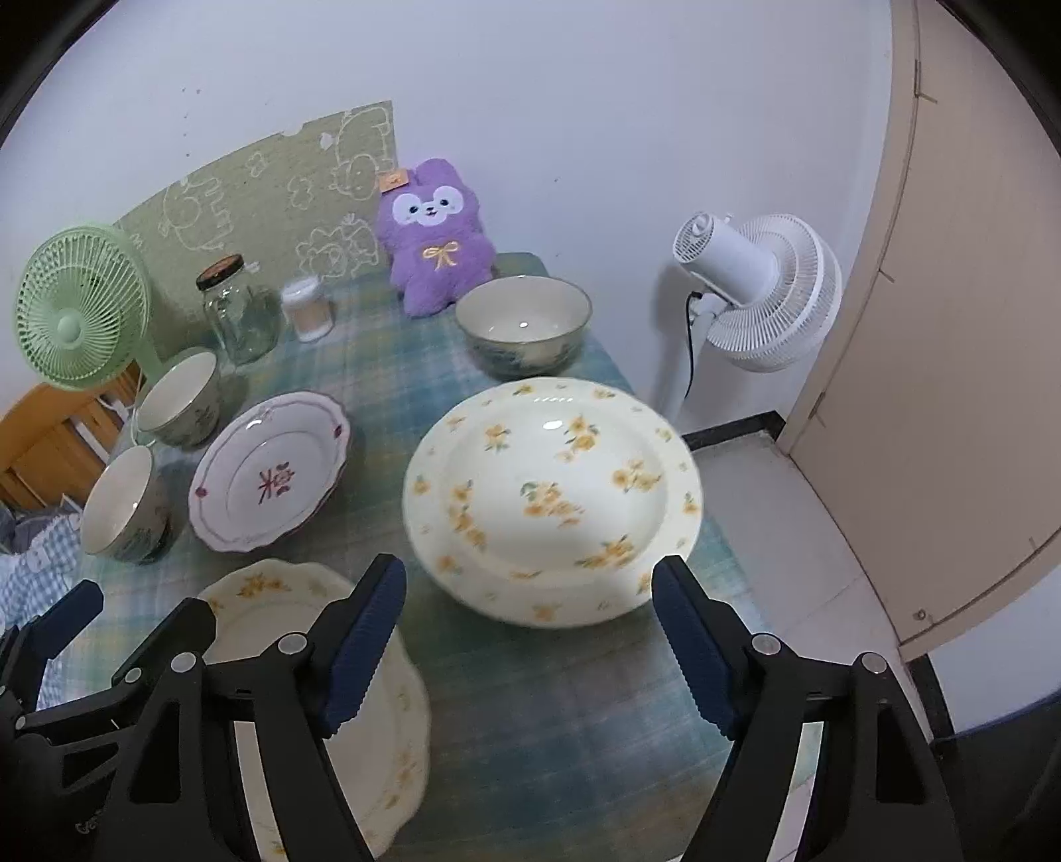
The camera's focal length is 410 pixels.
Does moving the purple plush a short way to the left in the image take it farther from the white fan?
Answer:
Yes.
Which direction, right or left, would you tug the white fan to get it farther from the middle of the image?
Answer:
Right.
